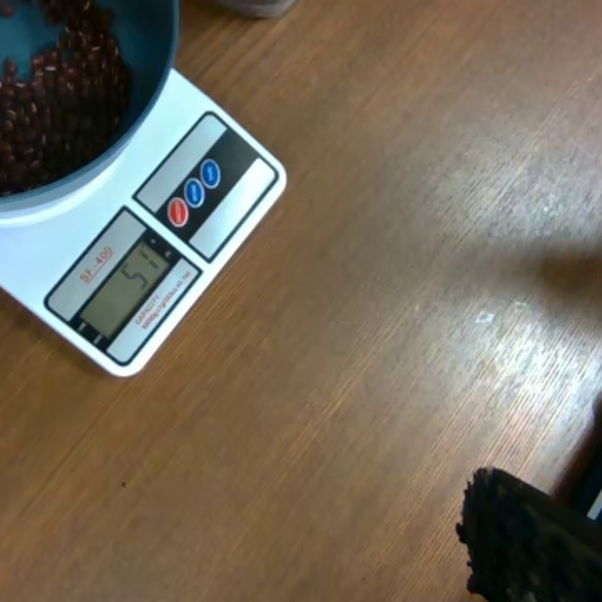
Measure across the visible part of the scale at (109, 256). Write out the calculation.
Physical span ≈ 15.1 cm
Edge pixels: (11, 293), (182, 77)
Span in pixels = sqrt((182 - 11)^2 + (293 - 77)^2) = 275 px
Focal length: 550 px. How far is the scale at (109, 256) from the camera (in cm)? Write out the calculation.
Depth = focal length * physical span / span in pixels = 550 * 15.1 / 275 = 30.2 cm
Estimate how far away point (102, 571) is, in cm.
29.0
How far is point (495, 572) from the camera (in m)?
0.089
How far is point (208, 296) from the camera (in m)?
0.315
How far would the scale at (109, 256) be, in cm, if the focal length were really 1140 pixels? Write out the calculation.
Depth = focal length * physical span / span in pixels = 1140 * 15.1 / 275 = 62.6 cm
